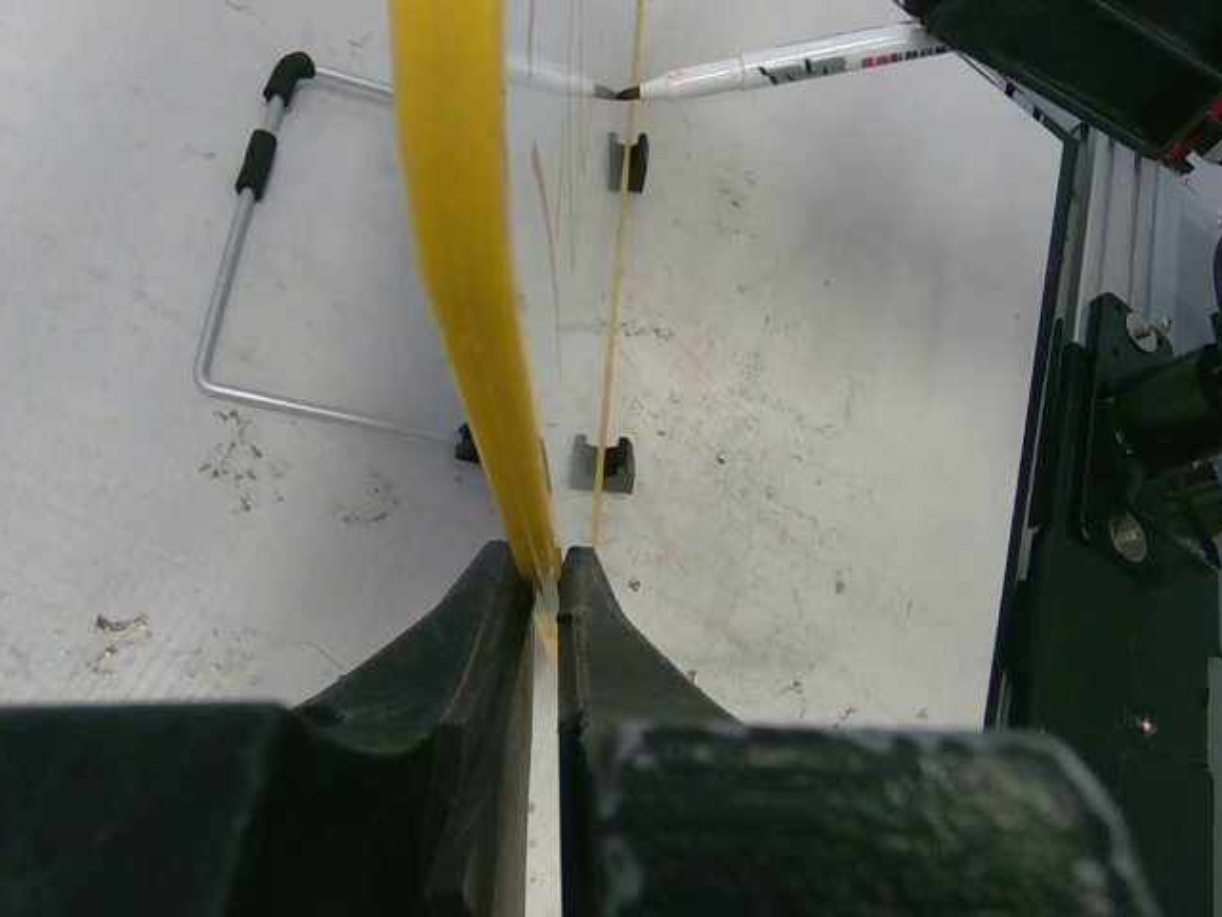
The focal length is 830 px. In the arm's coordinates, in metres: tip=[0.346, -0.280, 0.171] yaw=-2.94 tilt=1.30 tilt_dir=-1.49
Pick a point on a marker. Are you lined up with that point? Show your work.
Marker: at (900, 42)
Spot straight below the gripper: (368, 676)
Gap right in the image ≈ 0.097 m
Gap up in the image ≈ 0.158 m
Image right, in the arm's axes = (cos(yaw), sin(yaw)) = (cos(-2.94), sin(-2.94)) = (-0.980, -0.200)
Image up, in the arm's axes = (-sin(yaw), cos(yaw)) = (0.200, -0.980)
Move = gap right × image right + gap up × image up = 0.097 × (-0.980, -0.200) + 0.158 × (0.200, -0.980) = (-0.063, -0.174) m
New position = tip + move = (0.346, -0.280) + (-0.063, -0.174) = (0.283, -0.454) m
Length of the move = √((-0.063)² + (-0.174)²) = 0.185 m
Lined up (within 0.02 m)? 0.185 ≥ 0.02, so no
